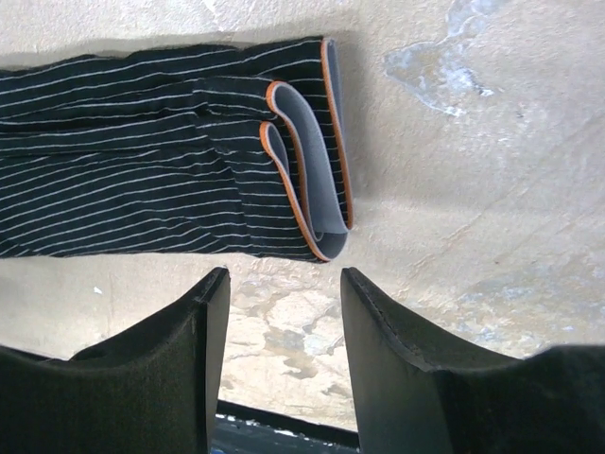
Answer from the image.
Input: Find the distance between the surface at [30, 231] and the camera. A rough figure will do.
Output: About 20cm
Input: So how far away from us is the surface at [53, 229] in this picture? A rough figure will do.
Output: About 20cm
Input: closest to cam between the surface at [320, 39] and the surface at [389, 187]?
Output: The surface at [320, 39]
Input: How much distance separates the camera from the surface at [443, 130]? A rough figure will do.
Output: About 15cm
